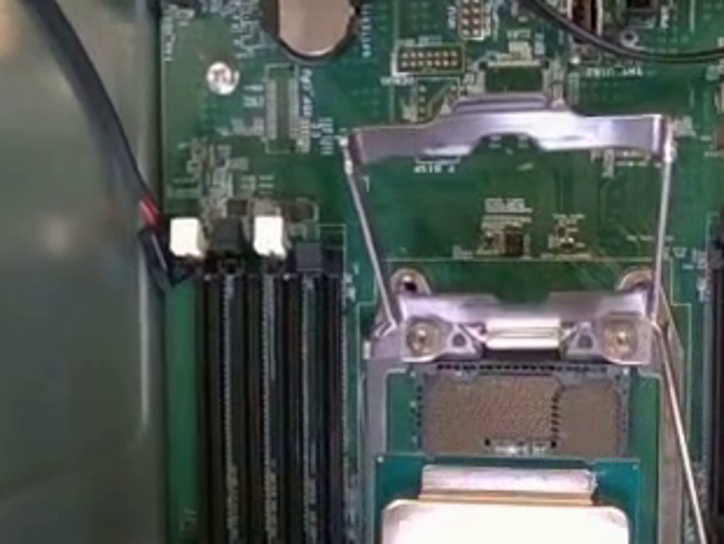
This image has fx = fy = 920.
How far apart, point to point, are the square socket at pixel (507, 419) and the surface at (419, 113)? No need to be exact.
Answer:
3 inches
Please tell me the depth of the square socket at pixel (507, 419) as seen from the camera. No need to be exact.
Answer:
9 inches
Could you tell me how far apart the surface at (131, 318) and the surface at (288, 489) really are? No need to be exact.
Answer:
2 inches
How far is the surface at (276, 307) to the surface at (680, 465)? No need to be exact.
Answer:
4 inches
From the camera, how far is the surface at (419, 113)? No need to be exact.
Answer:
9 inches
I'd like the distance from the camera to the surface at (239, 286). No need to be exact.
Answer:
9 inches
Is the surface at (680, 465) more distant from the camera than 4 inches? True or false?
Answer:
true
